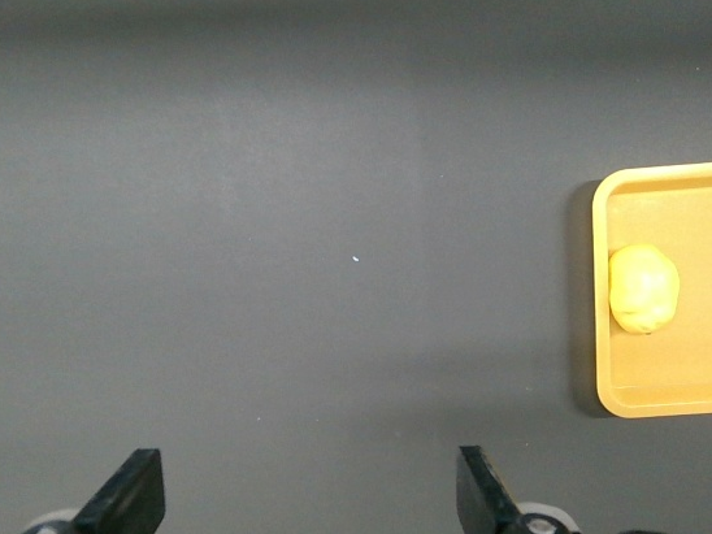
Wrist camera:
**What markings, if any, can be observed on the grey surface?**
The grey surface is mostly plain, with a few tiny pale specks.

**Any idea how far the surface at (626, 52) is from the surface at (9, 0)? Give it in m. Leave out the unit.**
0.665

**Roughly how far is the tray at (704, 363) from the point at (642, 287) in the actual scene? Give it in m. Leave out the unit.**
0.140

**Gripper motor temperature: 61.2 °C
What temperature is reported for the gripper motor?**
61.2 °C

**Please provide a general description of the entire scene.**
The image shows a plain grey surface with a yellow tray at the right edge, partly cut off by the frame. A rounded, lumpy yellow object rests inside the tray. Two dark gripper fingers are visible along the bottom of the image.

